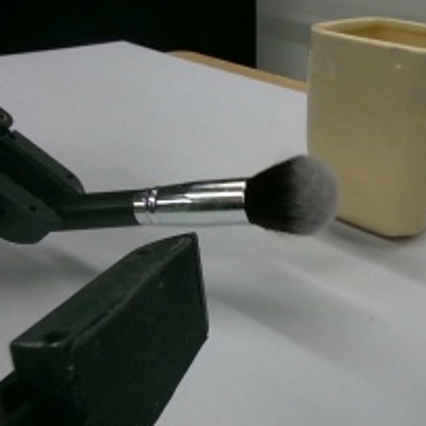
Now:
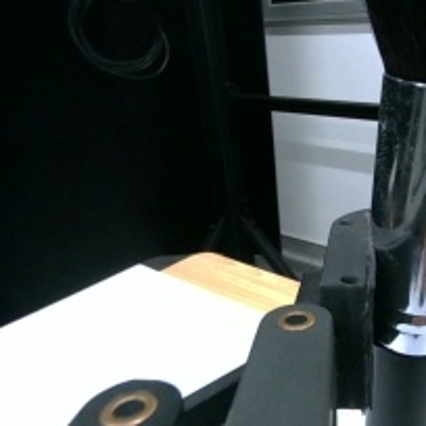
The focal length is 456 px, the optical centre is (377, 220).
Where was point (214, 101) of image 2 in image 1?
out of view
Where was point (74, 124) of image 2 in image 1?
out of view
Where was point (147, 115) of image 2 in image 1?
out of view
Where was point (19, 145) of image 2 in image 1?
out of view
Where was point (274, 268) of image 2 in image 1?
hidden
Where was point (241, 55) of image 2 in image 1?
out of view
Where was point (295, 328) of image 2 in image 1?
on the gripper
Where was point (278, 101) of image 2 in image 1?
out of view
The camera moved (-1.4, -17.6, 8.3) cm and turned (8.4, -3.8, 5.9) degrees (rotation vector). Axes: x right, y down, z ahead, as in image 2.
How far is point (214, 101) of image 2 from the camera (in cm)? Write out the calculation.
In image 1: out of view, so can't triangulate
Depth by eye ≈ 148.2 cm
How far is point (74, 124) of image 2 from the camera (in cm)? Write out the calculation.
In image 1: out of view, so can't triangulate
Depth by eye ≈ 126.8 cm
